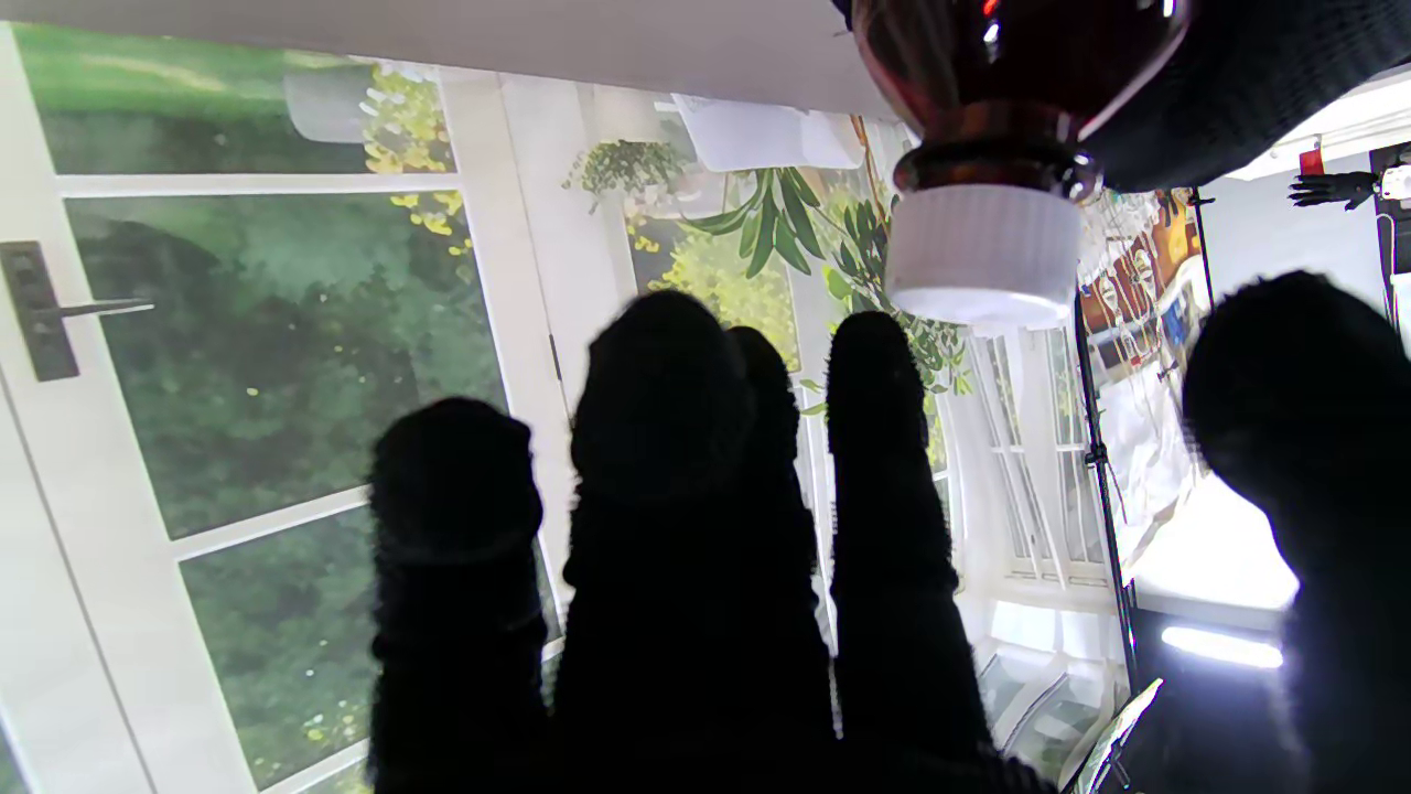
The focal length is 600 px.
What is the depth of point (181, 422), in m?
0.348
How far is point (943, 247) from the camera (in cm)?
9.9
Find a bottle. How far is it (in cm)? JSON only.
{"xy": [1006, 75], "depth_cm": 9.3}
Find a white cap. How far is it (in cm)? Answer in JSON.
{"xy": [982, 251], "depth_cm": 9.6}
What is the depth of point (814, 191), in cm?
71.1
